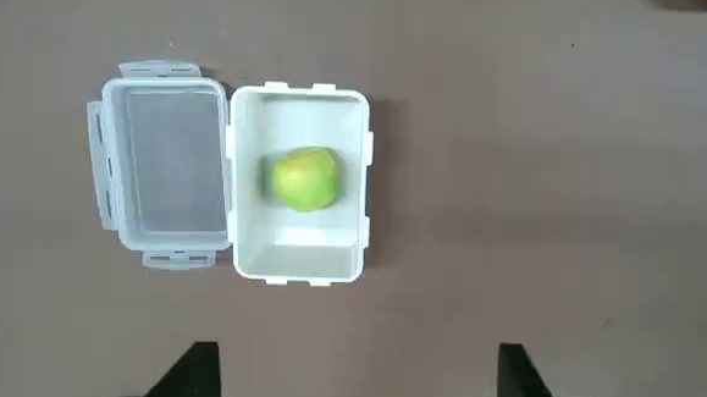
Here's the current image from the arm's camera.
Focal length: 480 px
[request] How much more forward travel do the fingers need to be level with the green apple at (304, 177) (centimetres)? Digits only.
[reply] 37.5
[request] Need the left-right offset of the green apple at (304, 177) wrt the fingertips. (in centimetres)
[reply] left: 8.9
[request] For the tool to point directly at the green apple at (304, 177), does it move up or down in the camera picture?
[reply] up
